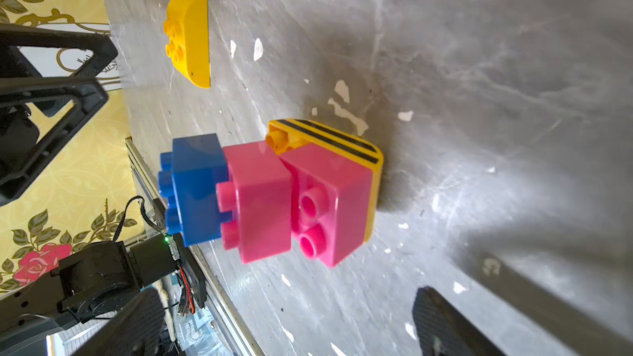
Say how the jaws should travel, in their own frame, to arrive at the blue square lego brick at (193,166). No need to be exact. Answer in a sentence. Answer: In the end effector's own frame, reaching the blue square lego brick at (193,166) takes a move of 3 centimetres left, 4 centimetres up and 2 centimetres forward.
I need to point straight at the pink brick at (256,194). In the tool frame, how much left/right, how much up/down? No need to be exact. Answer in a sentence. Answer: Aligning the claw with the pink brick at (256,194) in the tool frame takes 1 centimetre left and 3 centimetres up.
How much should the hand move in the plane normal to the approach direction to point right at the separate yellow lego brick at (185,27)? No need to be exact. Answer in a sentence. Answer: The gripper should go 7 centimetres left and 7 centimetres up.
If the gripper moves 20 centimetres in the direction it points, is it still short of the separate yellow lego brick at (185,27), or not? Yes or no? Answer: no
